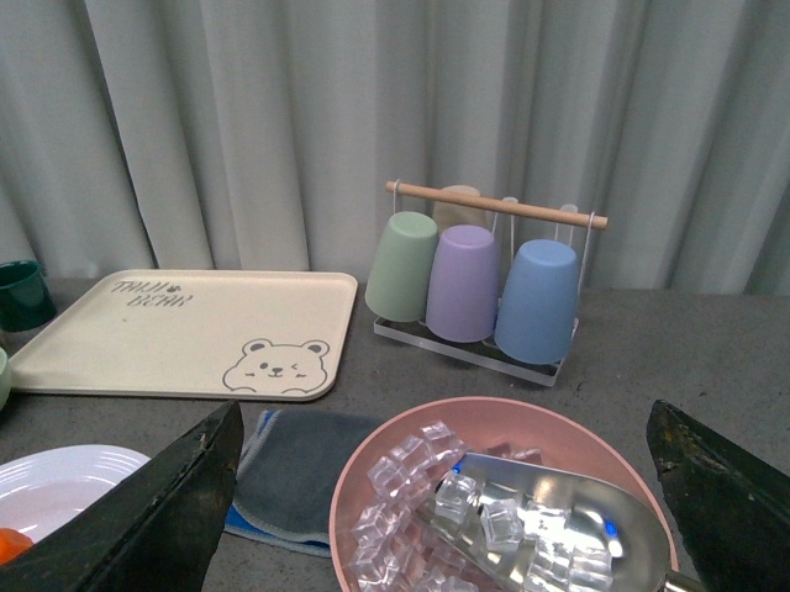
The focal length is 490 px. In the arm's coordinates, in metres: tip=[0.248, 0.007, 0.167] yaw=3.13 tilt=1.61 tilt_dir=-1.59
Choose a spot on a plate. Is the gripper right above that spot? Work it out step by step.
Plate: pixel (47, 486)
Where the gripper would land: below the picture
Offset right in the picture ≈ -0.305 m
Offset up in the picture ≈ 0.207 m
Picture right, in the arm's axes = (cos(yaw), sin(yaw)) = (cos(3.13), sin(3.13)) = (-1.000, 0.012)
Picture up, in the arm's axes = (-sin(yaw), cos(yaw)) = (-0.012, -1.000)
Move = offset right * picture right + offset up * picture up = -0.305 * (-1.000, 0.012) + 0.207 * (-0.012, -1.000) = (0.303, -0.211) m
New position = tip + move = (0.248, 0.007) + (0.303, -0.211) = (0.551, -0.204) m
Distance to move = sqrt(0.303^2 + (-0.211)^2) = 0.369 m
Lined up (within 0.02 m)? 0.369 >= 0.02, so no
